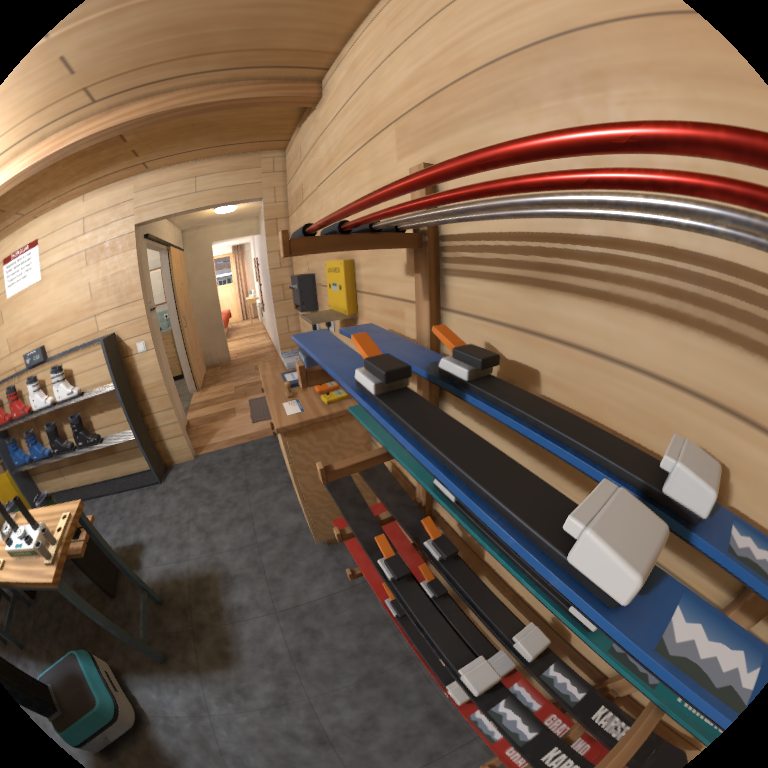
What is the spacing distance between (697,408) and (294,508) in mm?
2034

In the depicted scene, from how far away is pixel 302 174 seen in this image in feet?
4.697

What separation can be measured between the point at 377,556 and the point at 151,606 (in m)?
1.544

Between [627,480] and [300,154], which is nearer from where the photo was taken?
[627,480]

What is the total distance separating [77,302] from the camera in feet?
4.337

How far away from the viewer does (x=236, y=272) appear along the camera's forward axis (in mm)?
7884

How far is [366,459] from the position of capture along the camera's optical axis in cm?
74.6

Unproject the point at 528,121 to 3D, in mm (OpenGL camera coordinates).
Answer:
(236, 428, -299)

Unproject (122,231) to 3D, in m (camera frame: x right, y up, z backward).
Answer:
(-1.962, 1.144, -1.355)

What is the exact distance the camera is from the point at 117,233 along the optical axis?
1.337 meters

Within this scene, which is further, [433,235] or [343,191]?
[343,191]

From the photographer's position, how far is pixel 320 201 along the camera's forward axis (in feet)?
4.084

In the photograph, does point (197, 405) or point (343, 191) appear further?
point (197, 405)

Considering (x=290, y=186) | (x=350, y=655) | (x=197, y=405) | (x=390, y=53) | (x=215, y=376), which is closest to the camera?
(x=390, y=53)

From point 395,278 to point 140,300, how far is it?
6.833ft

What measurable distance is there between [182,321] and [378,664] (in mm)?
4142

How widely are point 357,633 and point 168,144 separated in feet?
9.701

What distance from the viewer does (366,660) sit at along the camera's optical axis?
2.904 feet

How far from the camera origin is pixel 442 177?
0.170 metres

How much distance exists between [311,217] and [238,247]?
817.0 centimetres

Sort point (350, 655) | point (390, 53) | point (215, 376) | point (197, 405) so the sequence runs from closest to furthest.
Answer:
point (390, 53)
point (350, 655)
point (197, 405)
point (215, 376)

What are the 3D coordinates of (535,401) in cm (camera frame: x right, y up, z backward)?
(21.0, -2.4, -36.8)

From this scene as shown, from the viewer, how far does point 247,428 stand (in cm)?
273.9
